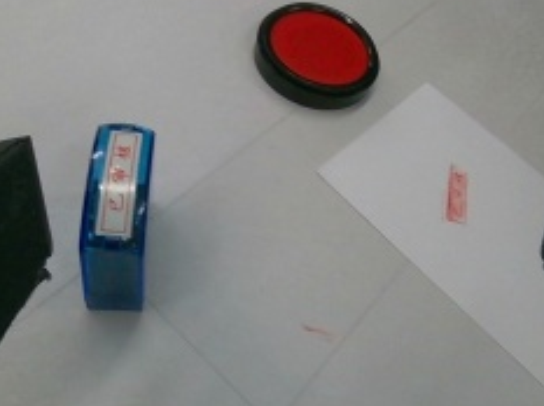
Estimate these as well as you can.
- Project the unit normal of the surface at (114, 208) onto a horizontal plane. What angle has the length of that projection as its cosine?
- about 79°
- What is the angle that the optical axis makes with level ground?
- about 57°
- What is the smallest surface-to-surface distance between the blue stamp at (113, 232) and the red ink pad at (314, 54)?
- about 10 centimetres
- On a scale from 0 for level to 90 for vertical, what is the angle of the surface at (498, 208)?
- about 0°
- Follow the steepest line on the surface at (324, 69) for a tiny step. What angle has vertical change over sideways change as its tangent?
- about 1°
